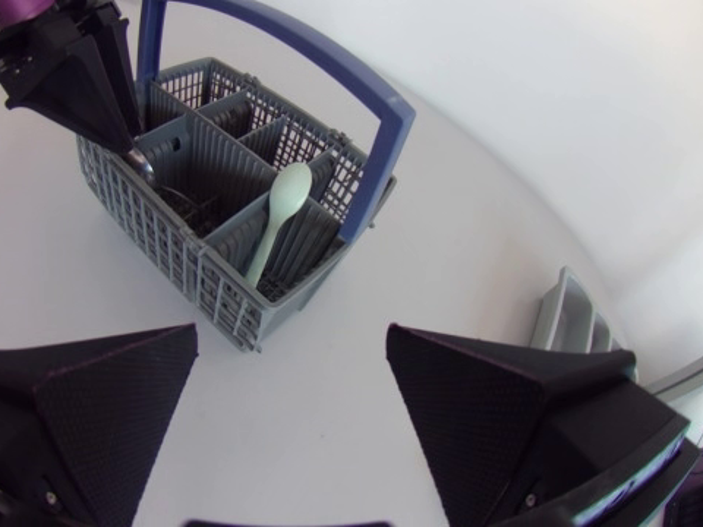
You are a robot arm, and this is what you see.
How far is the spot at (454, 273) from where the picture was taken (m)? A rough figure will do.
0.40 m.
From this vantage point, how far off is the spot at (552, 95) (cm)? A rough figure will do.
It's 49 cm away.
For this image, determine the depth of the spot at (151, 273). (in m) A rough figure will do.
About 0.26 m from the camera.
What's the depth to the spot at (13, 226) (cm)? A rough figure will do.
20 cm from the camera.
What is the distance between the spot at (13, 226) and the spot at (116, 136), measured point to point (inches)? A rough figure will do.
It's about 9 in.
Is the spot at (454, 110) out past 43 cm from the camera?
Yes
